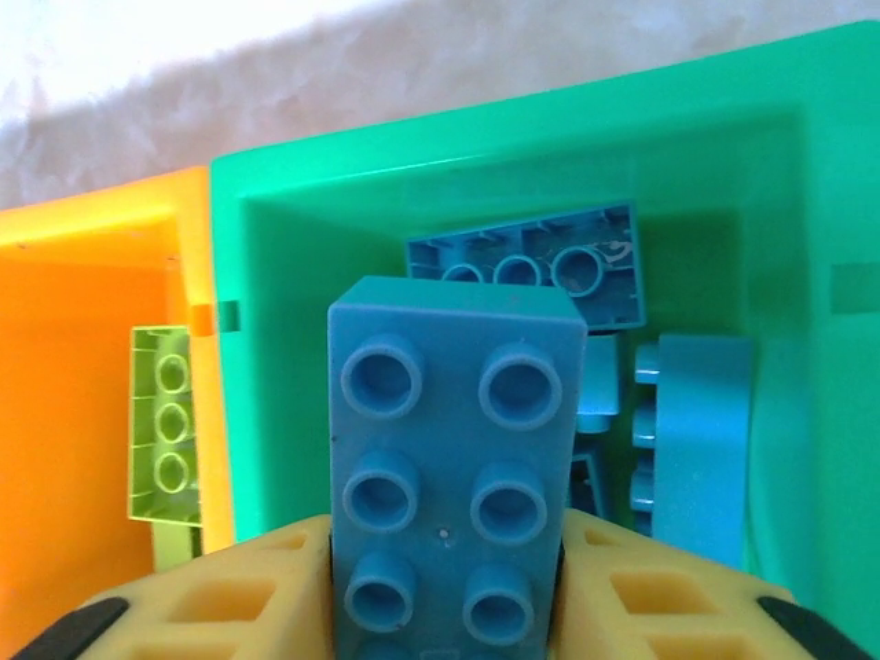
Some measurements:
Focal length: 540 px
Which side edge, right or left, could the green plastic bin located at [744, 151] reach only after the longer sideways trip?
left

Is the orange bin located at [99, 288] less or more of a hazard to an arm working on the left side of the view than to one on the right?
more

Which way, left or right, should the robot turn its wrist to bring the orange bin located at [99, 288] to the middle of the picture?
left

